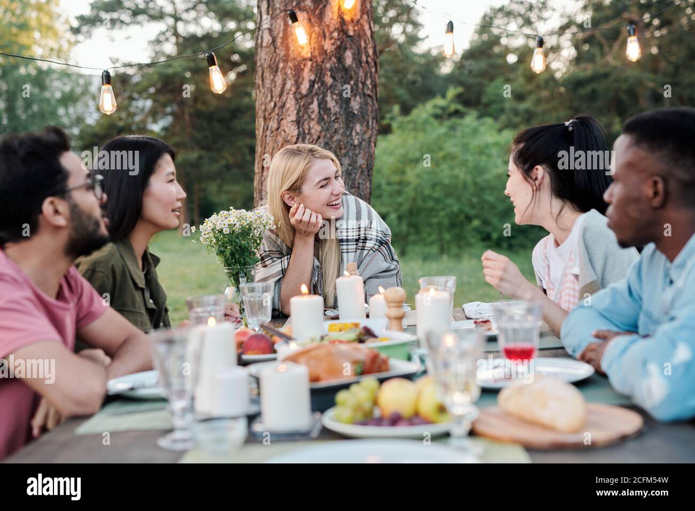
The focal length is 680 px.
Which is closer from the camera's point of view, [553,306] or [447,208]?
[553,306]

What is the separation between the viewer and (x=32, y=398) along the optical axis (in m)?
1.98

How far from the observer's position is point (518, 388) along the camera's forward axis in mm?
1531

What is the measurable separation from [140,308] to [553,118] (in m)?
16.0

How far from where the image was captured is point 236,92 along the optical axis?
21.6 metres

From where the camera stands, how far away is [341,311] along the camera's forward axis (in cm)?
291

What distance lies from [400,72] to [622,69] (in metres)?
6.56

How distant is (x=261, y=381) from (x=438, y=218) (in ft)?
40.7

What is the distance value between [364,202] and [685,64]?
1322cm

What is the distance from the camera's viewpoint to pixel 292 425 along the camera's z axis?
1466 mm

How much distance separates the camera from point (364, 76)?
504cm

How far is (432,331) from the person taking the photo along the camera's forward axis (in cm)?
141

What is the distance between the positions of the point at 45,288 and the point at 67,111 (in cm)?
2547

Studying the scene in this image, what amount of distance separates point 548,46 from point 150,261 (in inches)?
622

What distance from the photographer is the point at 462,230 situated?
45.8 feet

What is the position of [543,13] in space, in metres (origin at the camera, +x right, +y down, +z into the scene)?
(5.10, -6.30, 17.70)

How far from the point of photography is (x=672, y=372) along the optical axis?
149 centimetres

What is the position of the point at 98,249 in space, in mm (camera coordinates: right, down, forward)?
(-823, -19, 2244)

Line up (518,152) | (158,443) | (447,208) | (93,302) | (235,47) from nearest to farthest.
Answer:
(158,443) < (93,302) < (518,152) < (447,208) < (235,47)

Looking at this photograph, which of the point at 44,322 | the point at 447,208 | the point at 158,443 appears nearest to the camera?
the point at 158,443

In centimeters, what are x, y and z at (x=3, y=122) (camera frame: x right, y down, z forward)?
(-1147, -445, 2267)

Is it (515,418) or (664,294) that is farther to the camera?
(664,294)

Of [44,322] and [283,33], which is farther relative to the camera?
[283,33]
